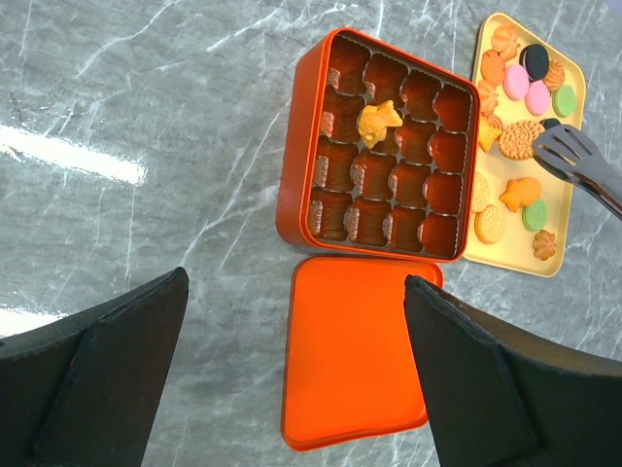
Q: Does the surface at (557, 361) sit beyond the 2 inches mark from the camera? Yes or no?
A: Yes
Q: Give the depth of the large round waffle-patterned cookie at (522, 139) relative to the camera. Give it in inches. Just the number.
A: 19.0
Q: what is distance of the box at (298, 186) to the camera
Give it in inches. Just the number.
A: 12.4
Q: How far into the scene is the surface at (101, 320), counting from the camera (inches)? Just the number.
A: 3.7
